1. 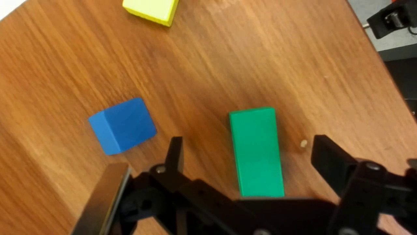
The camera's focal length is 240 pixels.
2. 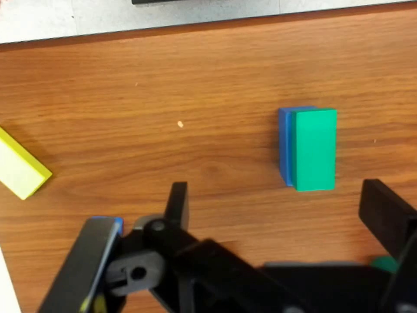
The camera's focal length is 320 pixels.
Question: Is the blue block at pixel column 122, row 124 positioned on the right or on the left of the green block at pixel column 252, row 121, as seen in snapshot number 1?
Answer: left

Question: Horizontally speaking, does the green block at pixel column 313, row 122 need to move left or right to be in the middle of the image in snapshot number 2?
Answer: left

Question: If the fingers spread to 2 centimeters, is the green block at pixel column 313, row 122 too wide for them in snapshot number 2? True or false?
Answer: true

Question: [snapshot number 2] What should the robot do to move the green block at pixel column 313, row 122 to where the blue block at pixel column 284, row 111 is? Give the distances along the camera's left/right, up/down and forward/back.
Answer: 1.6 centimeters to the left, 1.1 centimeters up and 2.4 centimeters forward

